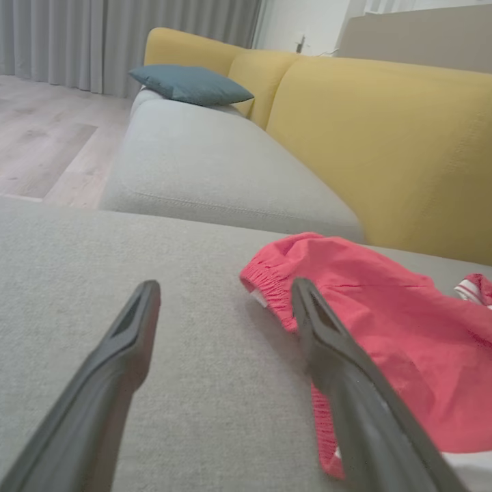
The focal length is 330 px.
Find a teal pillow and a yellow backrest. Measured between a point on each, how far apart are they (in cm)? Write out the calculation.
Teal pillow: at (188, 84), depth: about 157.9 cm
Yellow backrest: at (437, 144), depth: about 63.5 cm
Difference across the image: about 84.8 cm
Depth difference = 157.9 - 63.5 = 94.4 cm
Distance = sqrt(difference across the image^2 + depth difference^2) = sqrt(84.8^2 + 94.4^2) = 126.9 cm
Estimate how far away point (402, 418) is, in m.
0.061
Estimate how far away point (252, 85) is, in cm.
189.5
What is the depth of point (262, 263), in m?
0.286
